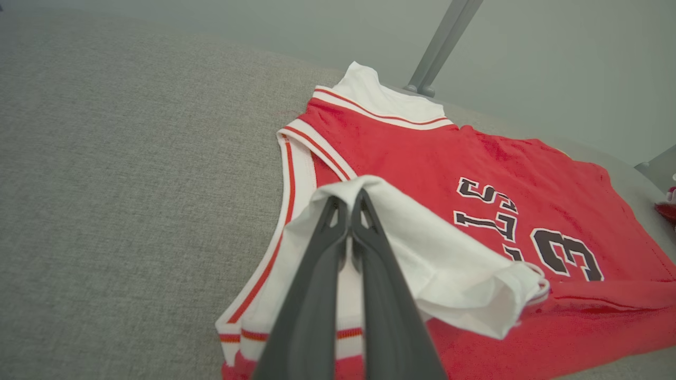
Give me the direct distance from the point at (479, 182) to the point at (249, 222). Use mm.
190 mm
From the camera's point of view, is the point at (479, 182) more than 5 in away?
Yes
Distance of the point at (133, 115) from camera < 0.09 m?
No
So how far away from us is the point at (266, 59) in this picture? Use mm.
278 mm
